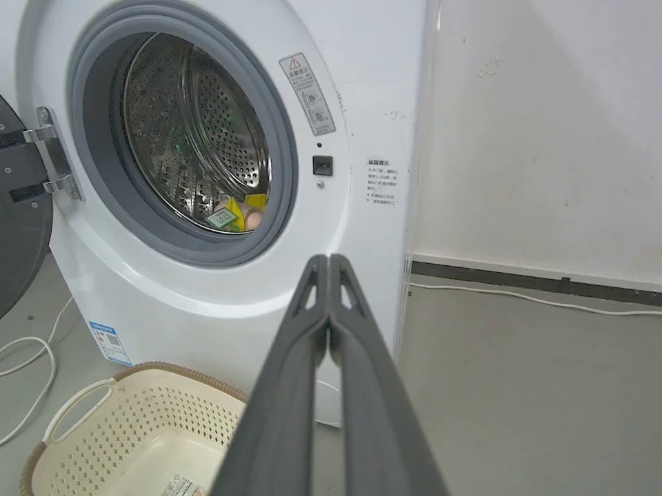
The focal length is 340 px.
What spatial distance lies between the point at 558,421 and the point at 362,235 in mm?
556

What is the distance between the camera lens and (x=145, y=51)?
0.440 meters

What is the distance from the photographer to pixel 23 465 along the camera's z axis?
21.79 inches

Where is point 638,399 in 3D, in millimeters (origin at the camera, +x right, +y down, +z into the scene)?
(592, 292, 643)

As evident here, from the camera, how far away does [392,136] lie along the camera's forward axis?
318 millimetres

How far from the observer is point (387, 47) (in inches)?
11.19

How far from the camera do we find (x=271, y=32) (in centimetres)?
32.1

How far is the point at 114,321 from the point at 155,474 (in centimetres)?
27.9

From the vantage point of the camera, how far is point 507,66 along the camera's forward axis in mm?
712

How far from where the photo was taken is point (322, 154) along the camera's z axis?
0.366 meters

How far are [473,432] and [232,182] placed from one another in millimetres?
698

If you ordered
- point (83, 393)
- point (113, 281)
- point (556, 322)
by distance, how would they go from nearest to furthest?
point (83, 393) → point (113, 281) → point (556, 322)

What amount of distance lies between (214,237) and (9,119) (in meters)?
0.312

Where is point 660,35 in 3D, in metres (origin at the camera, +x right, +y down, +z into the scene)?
(0.621, -0.400, 0.611)

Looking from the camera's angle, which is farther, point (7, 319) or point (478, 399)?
point (7, 319)

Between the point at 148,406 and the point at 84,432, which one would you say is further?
the point at 148,406

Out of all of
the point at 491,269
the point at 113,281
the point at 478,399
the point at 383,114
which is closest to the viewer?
the point at 383,114

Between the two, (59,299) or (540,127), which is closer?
(540,127)

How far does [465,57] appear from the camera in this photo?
0.726 metres

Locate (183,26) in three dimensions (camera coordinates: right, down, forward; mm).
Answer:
(-153, -231, 338)

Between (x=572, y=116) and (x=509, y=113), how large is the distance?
12.5cm

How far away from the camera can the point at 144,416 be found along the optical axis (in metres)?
0.576

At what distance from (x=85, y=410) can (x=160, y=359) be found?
0.586ft
